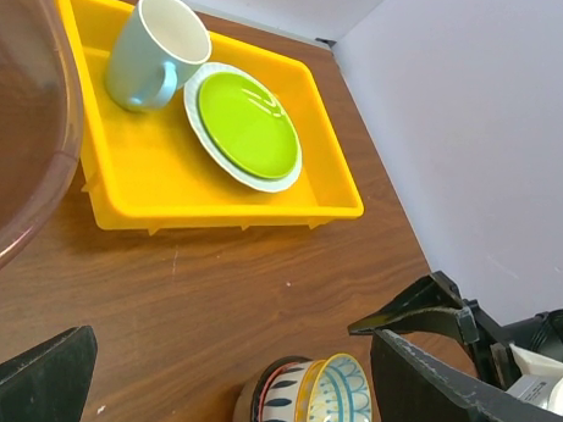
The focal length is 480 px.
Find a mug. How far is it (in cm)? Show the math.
Location: (164, 42)
Opposite edges: (127, 108), (187, 6)
Size in the image = √((187 - 127)² + (108 - 6)²) = 118 px
True size ≈ 12.0 cm
Depth = focal length × true size / size in the image = 480 × 12.0 / 118 = 48.8 cm
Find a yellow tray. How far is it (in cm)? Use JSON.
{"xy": [153, 181], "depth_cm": 50.4}
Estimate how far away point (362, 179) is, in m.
0.806
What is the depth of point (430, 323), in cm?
32.8
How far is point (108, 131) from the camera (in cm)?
49.2
